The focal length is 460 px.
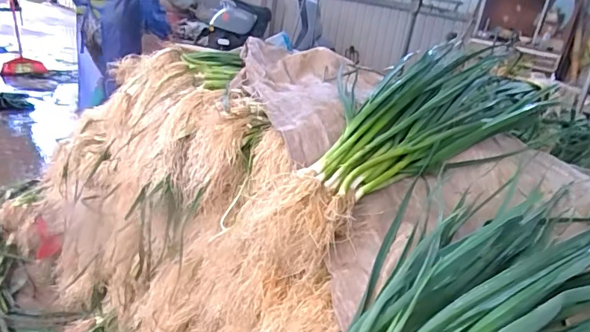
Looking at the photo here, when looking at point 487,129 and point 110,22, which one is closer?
point 487,129

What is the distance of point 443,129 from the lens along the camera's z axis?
0.746 metres

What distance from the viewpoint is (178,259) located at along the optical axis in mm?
920

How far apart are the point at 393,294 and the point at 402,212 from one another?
0.779ft

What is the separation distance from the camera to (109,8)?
7.469 ft

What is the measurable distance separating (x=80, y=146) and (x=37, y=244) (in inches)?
20.80

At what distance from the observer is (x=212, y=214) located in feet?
2.830

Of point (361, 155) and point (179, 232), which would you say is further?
point (179, 232)

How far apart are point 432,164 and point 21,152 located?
8.186 feet

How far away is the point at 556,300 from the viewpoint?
1.405 feet

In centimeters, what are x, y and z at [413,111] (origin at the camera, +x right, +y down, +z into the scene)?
(19.3, -9.0, 75.7)

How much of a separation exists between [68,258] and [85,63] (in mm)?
1291

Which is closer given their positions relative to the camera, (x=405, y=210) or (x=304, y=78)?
(x=405, y=210)

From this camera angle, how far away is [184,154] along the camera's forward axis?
0.856 m

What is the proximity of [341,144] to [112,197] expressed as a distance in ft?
2.902

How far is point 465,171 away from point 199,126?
0.455 metres

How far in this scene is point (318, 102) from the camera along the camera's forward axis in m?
0.786

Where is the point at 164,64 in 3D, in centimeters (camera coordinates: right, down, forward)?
(-30.1, -23.4, 107.4)

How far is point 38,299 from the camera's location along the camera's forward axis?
5.084 feet

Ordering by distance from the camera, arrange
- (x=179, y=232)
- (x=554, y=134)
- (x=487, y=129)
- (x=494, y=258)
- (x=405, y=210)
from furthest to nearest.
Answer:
(x=554, y=134) > (x=179, y=232) > (x=487, y=129) > (x=405, y=210) > (x=494, y=258)

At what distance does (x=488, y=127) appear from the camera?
2.488 feet

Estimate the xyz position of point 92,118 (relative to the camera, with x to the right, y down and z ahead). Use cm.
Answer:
(-63.4, -14.9, 145.9)

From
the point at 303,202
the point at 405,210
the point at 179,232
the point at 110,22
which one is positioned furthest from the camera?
the point at 110,22
